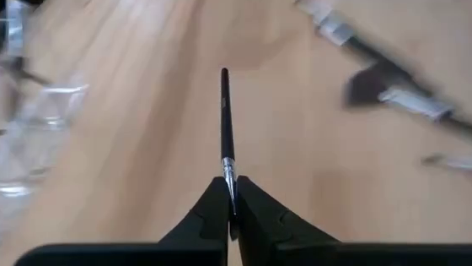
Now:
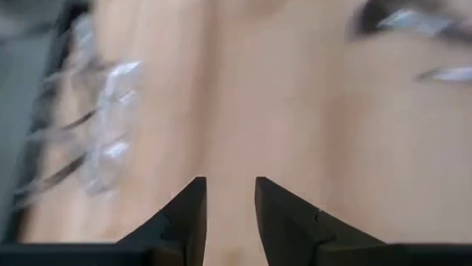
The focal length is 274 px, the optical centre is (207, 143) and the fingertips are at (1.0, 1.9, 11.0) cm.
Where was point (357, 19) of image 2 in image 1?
[350, 88]
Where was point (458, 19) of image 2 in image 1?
[456, 108]
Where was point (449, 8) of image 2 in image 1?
[445, 94]
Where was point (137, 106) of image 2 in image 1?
[62, 144]
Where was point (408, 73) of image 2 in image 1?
[407, 155]
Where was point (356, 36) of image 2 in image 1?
[348, 106]
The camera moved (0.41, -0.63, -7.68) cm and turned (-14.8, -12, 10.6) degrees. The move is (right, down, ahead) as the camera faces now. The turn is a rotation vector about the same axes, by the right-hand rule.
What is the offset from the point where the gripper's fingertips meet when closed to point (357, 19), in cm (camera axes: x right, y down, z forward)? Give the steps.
Match in image 1: (350, 88)
Lens distortion: small
Corrected for the turn = (350, 88) rotated by (14.8, 12, -10.6) degrees = (432, -48)
Parallax in x = 432 - 357 = 75 px
Pixels from centre = 432 - 207 = 225 px
Depth = (focal length * move right - pixels from centre * move ahead) / parallax = (274 * 0.41 - 225 * (-7.68)) / 75 = (112.34 - (-1728)) / 75 = 1840.34 / 75 = 24.5 cm
Right of the camera ~ 13.7 cm
Down from the camera ~ -11.3 cm
Offset = (right, down, depth) - fingertips = (13.7, -11.3, 24.5) - (1.0, 1.9, 11.0) = (12.7, -13.2, 13.5) cm
Is that point where the fingertips would close? no
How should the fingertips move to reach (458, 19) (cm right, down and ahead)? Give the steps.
Match in image 1: (456, 108)
Lens distortion: small
Corrected for the turn = (456, 108) rotated by (14.8, 12, -10.6) degrees = (605, -63)
Parallax in x = 605 - 458 = 147 px
Pixels from centre = 605 - 207 = 398 px
Depth = (focal length * move right - pixels from centre * move ahead) / parallax = (274 * 0.41 - 398 * (-7.68)) / 147 = (112.34 - (-3056.64)) / 147 = 3168.98 / 147 = 21.6 cm
Right of the camera ~ 20.1 cm
Down from the camera ~ -9.8 cm
Offset = (right, down, depth) - fingertips = (20.1, -9.8, 21.6) - (1.0, 1.9, 11.0) = (19.1, -11.7, 10.6) cm
Is that point where the fingertips would close? no
